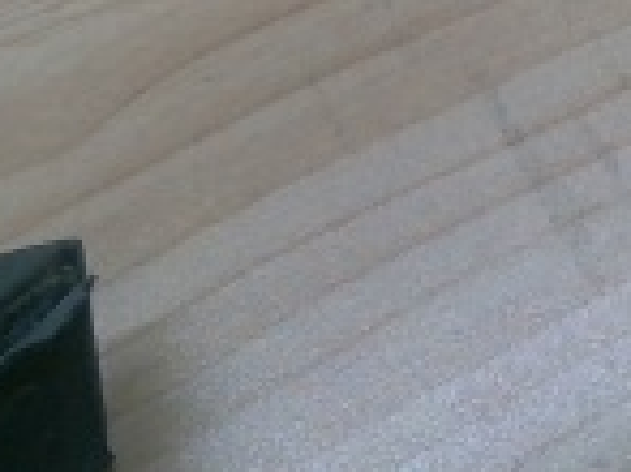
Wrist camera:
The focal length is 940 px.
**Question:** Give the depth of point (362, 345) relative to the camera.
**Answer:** About 10.3cm from the camera.

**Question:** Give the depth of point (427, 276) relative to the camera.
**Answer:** About 10.6cm from the camera.

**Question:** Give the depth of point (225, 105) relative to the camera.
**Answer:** About 12.0cm from the camera.

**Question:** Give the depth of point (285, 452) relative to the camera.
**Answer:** About 10.0cm from the camera.

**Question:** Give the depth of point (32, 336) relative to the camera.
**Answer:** About 8.0cm from the camera.

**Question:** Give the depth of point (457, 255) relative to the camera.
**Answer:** About 10.7cm from the camera.

